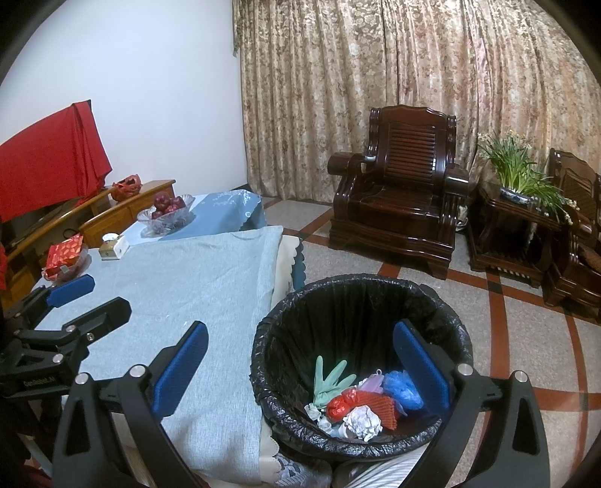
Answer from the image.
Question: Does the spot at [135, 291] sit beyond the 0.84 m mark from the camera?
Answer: no

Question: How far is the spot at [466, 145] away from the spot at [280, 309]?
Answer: 1.90 m

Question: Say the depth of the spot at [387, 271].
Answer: 1.31 m

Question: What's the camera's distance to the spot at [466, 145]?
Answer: 1.32 m

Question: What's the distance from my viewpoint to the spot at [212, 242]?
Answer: 0.65 m

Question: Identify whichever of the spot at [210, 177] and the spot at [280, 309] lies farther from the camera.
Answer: the spot at [210, 177]

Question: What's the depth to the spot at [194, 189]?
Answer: 2.11 m

